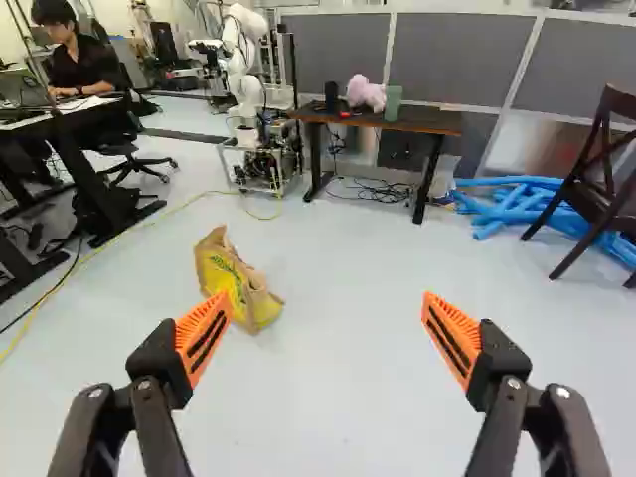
1. What distance is the point at (100,237) from the camera at? Report lengths in m.
Maybe 1.52m.
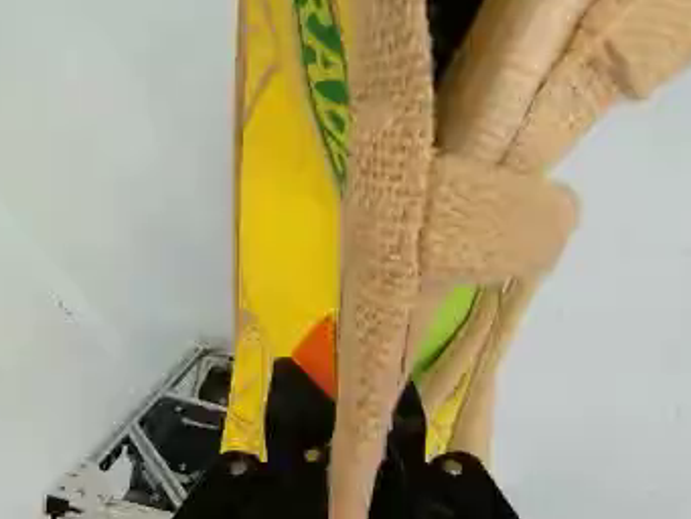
2. What distance is the point at (47,207) from the camera at? Report lengths in m.
Maybe 1.00m.
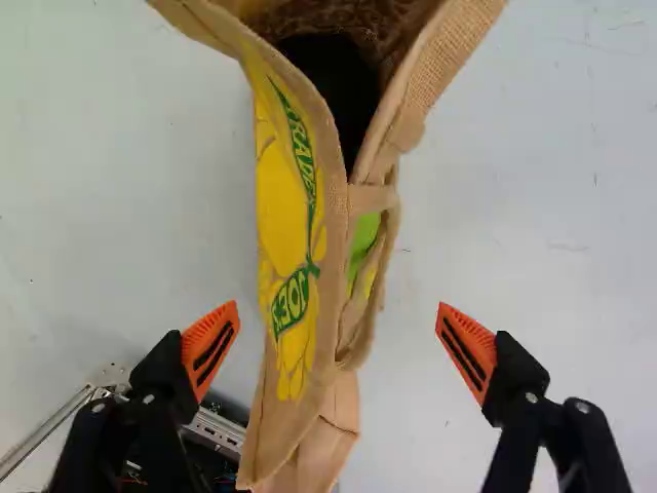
3. What distance is the point at (95,193) from the camera at? Report lengths in m.
Maybe 0.41m.
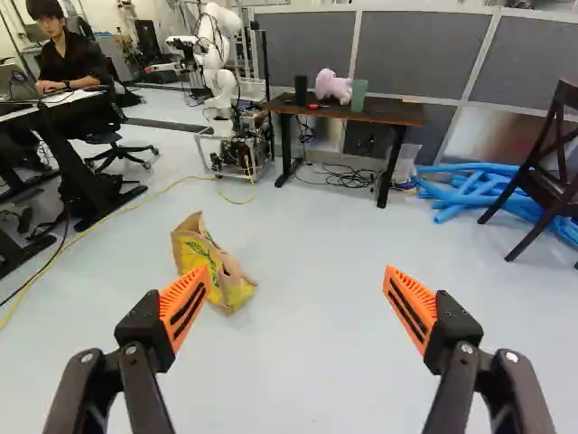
4. What distance is the point at (492,229) from the camera at? Report lengths in m.
Maybe 1.46m.
